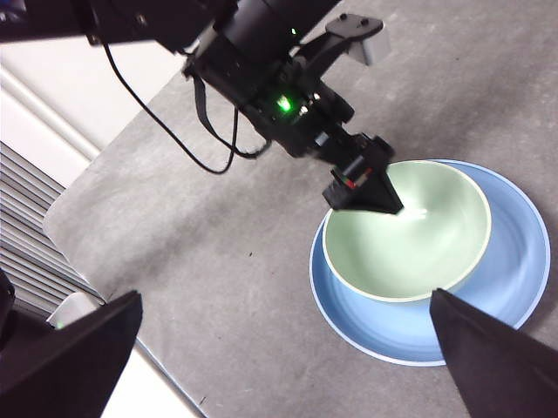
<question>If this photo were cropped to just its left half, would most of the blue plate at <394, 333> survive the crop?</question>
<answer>No.</answer>
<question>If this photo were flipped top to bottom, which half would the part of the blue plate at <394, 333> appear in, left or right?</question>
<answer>Right.</answer>
